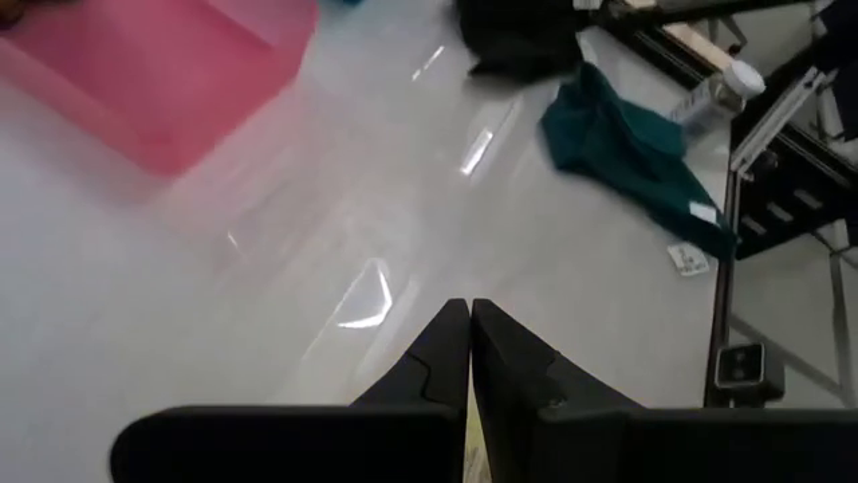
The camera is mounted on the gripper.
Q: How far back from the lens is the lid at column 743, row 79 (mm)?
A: 507 millimeters
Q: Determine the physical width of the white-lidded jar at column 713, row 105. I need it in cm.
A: 5.5 centimeters
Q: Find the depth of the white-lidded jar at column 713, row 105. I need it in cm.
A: 52.2 centimeters
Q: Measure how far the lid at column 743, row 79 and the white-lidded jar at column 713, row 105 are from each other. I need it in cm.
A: 3.9 centimeters
